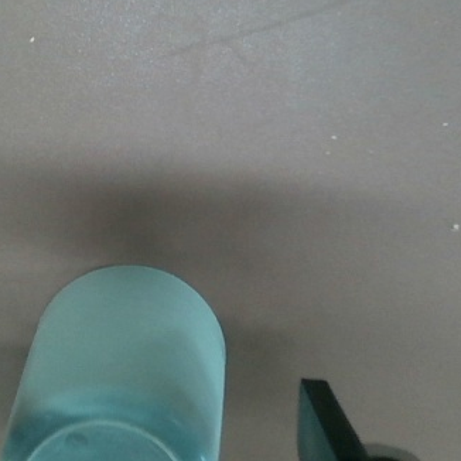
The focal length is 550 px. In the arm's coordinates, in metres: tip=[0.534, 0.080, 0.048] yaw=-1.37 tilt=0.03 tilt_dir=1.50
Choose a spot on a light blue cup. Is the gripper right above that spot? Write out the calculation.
Light blue cup: pixel (111, 448)
Going straight down, the gripper lands at: (142, 392)
Gap right in the picture ≈ -0.005 m
Gap up in the picture ≈ 0.001 m
Picture right, in the arm's axes = (cos(yaw), sin(yaw)) = (cos(-1.37), sin(-1.37)) = (0.199, -0.980)
Picture up, in the arm's axes = (-sin(yaw), cos(yaw)) = (0.980, 0.199)
Move = gap right × picture right + gap up × picture up = -0.005 × (0.199, -0.980) + 0.001 × (0.980, 0.199) = (0.000, 0.005) m
Goal = tip + move = (0.534, 0.080) + (0.000, 0.005) = (0.534, 0.085) m
Length of the move = √(0.000² + 0.005²) = 0.005 m
Lined up (within 0.02 m)? 0.005 < 0.02, so yes
